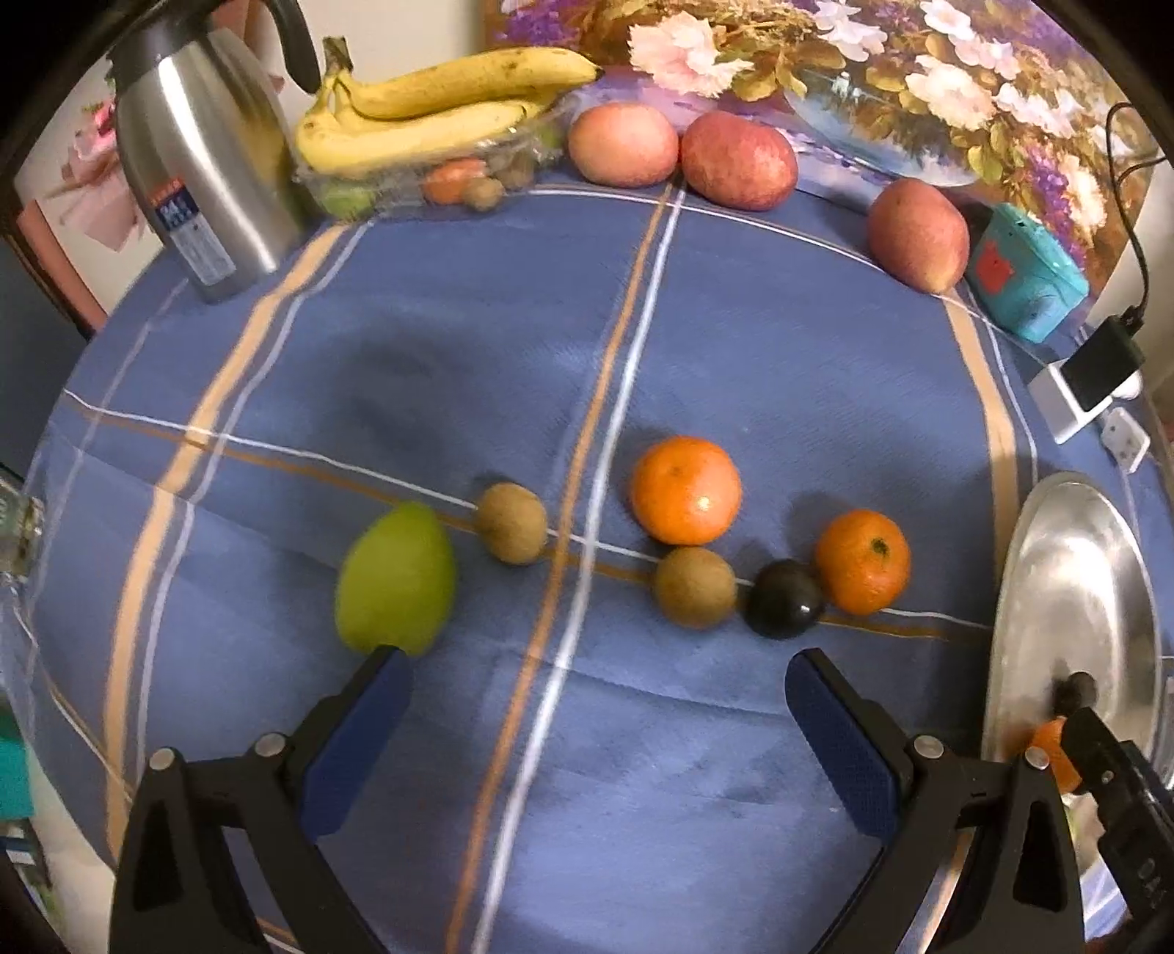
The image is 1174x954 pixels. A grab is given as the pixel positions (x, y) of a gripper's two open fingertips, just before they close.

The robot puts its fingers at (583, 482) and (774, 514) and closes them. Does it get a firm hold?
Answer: Yes

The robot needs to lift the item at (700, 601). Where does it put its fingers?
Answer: [[674, 432], [680, 664]]

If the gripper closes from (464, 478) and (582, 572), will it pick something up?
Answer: Yes

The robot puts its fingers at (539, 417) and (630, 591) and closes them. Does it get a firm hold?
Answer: No

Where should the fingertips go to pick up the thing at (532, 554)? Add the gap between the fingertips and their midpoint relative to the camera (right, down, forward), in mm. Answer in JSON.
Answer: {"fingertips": [[457, 561], [572, 497]], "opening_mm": 46, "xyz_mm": [-27, 5, 153]}

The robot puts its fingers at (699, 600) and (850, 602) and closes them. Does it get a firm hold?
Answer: No

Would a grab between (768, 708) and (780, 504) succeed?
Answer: Yes

